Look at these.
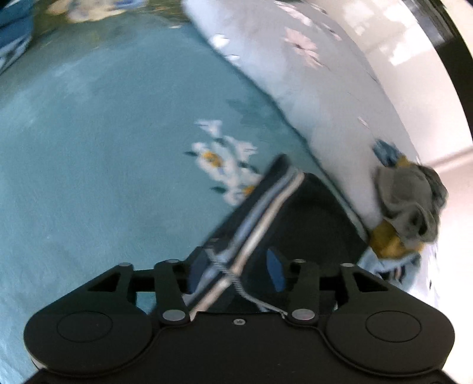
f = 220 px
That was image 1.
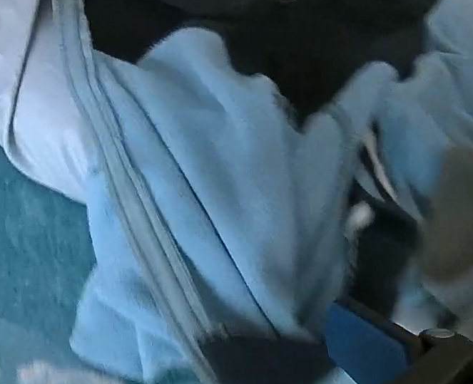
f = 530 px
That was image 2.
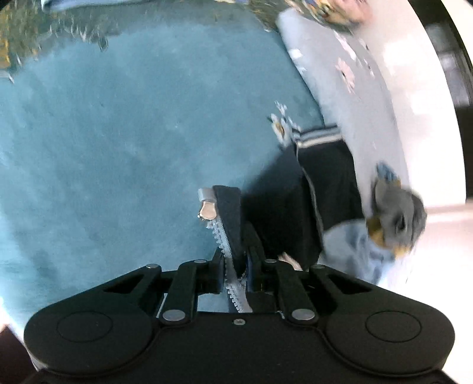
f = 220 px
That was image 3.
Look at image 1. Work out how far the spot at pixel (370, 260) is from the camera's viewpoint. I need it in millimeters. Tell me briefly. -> Maybe 338 millimeters.
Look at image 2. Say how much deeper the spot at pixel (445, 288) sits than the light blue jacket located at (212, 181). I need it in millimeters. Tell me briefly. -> The spot at pixel (445, 288) is farther by 52 millimeters.
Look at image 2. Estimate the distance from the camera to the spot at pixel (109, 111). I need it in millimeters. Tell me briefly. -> Its depth is about 245 millimeters.
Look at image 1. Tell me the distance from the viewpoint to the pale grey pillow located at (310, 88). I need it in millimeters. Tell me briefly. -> Somewhere near 336 millimeters.
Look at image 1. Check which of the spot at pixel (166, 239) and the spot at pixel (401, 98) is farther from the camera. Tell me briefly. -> The spot at pixel (401, 98) is further.
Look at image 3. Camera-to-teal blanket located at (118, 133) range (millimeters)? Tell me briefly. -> About 212 millimeters from the camera.
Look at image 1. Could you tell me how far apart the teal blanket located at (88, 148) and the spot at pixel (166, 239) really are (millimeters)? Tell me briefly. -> About 128 millimeters, straight-line.
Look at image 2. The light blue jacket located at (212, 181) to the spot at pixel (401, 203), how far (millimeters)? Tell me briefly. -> Somewhere around 138 millimeters.
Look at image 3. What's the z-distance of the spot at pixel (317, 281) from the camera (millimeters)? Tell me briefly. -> That's 81 millimeters.
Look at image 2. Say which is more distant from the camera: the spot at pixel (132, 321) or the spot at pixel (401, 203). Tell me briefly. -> The spot at pixel (401, 203) is the more distant one.
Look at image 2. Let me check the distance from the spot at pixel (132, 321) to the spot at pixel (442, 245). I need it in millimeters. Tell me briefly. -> Close to 183 millimeters.
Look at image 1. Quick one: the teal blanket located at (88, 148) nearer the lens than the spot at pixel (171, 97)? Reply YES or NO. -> YES
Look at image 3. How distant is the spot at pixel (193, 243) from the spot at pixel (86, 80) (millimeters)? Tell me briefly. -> It's about 239 millimeters.
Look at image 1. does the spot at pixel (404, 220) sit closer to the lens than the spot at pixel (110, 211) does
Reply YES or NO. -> NO
